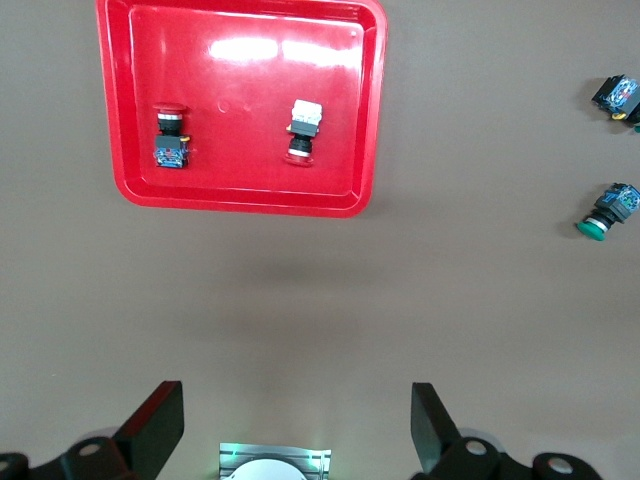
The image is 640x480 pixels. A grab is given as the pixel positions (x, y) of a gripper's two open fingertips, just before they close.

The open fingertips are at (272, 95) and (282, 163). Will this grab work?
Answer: No

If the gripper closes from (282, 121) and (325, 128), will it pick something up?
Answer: Yes

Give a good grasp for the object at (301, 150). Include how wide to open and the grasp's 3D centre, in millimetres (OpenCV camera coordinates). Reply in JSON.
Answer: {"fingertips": [[281, 125], [323, 137]], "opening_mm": 57, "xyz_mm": [-26, -146, 500]}

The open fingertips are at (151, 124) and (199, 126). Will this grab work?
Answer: Yes

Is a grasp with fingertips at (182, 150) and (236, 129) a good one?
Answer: No

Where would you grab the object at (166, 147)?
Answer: [[154, 133], [198, 138]]

